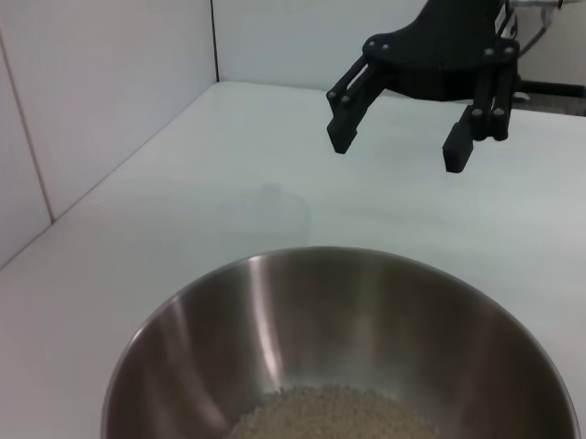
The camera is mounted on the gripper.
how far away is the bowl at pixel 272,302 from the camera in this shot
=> 0.369 m.
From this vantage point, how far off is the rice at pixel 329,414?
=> 0.364 m.
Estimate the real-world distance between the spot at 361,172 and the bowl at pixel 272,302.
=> 0.294 m.
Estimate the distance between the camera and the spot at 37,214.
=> 0.526 m.
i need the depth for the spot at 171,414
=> 0.318 m.
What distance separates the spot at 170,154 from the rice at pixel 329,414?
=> 0.399 m.
